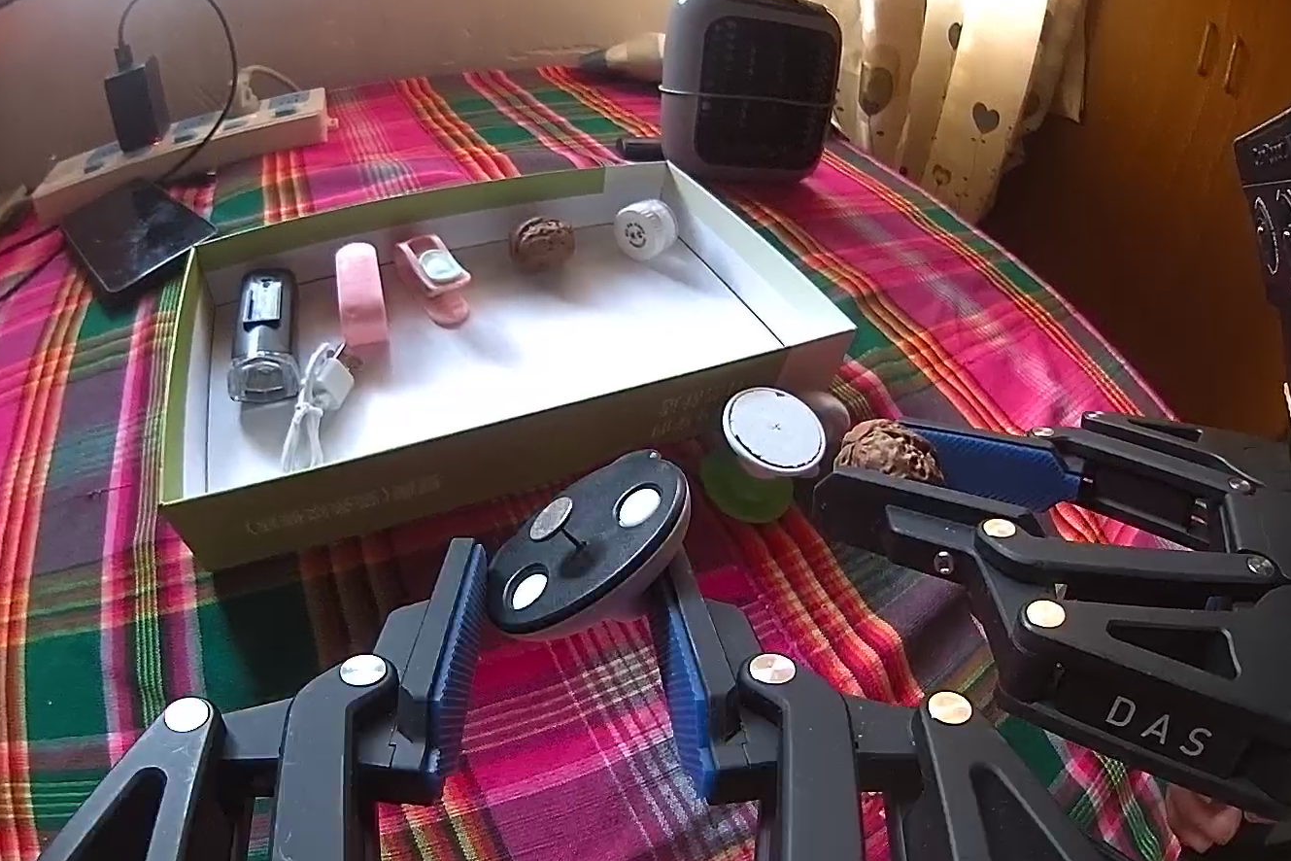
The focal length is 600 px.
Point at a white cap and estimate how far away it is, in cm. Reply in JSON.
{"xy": [648, 226], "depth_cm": 26.8}
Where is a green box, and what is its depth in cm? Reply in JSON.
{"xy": [572, 367], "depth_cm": 23.0}
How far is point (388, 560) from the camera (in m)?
0.169
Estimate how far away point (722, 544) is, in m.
0.180
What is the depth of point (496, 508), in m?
0.185
